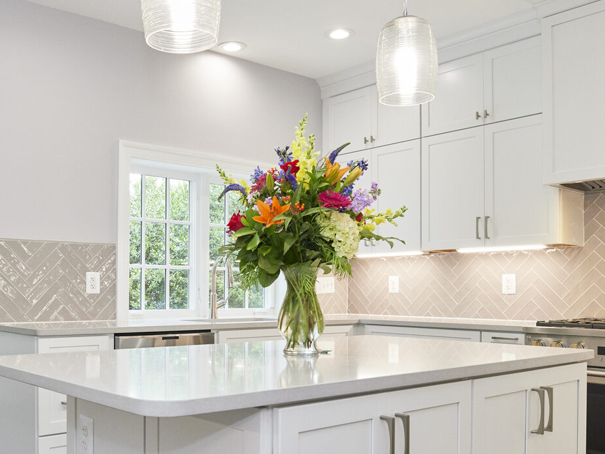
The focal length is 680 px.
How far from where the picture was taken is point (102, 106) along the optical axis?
3936 millimetres

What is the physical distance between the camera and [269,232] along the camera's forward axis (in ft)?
6.65

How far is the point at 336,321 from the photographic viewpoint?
460cm

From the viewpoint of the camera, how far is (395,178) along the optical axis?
481 cm

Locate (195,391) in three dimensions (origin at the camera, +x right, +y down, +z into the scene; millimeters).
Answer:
(-217, 328, 1314)

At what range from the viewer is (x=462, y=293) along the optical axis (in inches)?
187

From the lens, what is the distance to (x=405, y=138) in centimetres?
478

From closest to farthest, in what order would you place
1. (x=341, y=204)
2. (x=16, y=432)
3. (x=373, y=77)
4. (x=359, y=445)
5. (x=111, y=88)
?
(x=359, y=445) < (x=341, y=204) < (x=16, y=432) < (x=111, y=88) < (x=373, y=77)

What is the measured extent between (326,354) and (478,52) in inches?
113

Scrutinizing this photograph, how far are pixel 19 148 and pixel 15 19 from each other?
2.28 feet

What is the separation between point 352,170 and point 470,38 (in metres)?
2.72

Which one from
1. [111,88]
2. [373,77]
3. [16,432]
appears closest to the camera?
[16,432]

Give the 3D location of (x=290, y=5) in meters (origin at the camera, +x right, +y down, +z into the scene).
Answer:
(-0.10, -1.21, 3.95)

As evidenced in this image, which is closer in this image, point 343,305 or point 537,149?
point 537,149

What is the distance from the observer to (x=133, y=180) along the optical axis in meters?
4.31

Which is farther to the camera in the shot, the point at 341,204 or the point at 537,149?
the point at 537,149

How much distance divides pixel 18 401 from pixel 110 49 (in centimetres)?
211

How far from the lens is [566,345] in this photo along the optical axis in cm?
366

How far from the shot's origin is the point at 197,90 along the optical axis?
177 inches

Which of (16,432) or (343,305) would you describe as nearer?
(16,432)

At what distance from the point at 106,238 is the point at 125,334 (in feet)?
2.75

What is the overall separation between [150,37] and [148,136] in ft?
7.82

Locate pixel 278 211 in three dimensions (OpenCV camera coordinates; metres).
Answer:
(-0.08, -0.04, 1.99)
